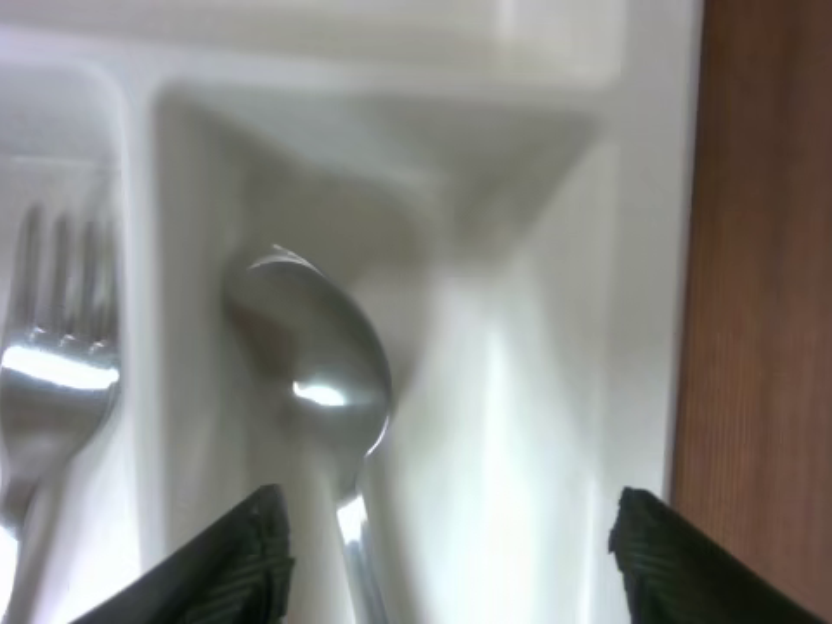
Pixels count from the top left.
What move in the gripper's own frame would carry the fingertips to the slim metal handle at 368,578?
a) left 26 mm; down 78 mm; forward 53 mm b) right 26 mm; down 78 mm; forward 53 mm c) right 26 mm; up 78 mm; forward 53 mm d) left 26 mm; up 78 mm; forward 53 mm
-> a)
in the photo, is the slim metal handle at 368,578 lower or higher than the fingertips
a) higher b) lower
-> b)
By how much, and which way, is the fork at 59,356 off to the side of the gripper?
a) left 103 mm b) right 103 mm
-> a)
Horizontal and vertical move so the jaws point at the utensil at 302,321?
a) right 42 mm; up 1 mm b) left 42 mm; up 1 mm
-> b)
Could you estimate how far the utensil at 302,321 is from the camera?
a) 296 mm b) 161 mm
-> b)
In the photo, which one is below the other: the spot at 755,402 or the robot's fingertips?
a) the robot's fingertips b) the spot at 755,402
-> a)
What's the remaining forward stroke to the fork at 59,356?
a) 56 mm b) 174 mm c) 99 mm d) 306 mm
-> a)
